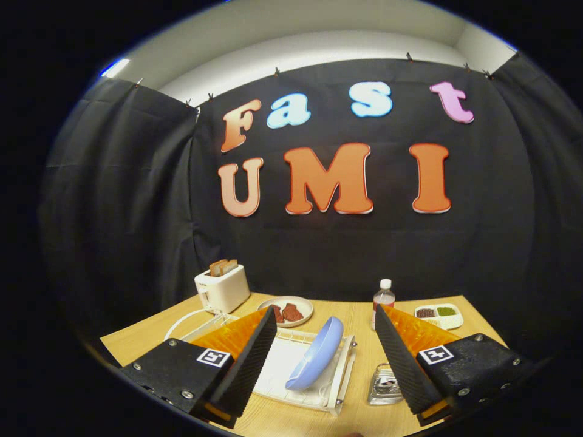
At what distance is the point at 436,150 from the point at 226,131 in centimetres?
98.7

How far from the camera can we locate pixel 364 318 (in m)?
0.503

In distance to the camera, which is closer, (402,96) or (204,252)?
(402,96)

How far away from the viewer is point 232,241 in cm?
94.1

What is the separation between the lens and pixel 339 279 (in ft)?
2.386

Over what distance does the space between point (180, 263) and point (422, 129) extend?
52.63 inches

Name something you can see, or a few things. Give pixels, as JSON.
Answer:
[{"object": "rack", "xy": [319, 398]}]

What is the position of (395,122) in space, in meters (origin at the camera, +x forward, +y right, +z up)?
(0.595, 0.373, 0.426)

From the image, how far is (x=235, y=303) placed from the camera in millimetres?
645

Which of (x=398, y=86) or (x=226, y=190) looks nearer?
(x=398, y=86)

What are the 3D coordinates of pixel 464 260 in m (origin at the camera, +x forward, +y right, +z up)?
(0.516, 0.633, -0.177)

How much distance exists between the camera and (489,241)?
463 mm

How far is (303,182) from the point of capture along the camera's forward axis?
0.760 meters

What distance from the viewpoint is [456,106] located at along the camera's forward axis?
0.468 metres

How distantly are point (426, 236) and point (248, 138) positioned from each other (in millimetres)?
904

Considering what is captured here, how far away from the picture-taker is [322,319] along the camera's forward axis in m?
0.537

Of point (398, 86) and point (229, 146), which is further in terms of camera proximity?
point (229, 146)

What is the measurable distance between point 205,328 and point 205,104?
1388 mm
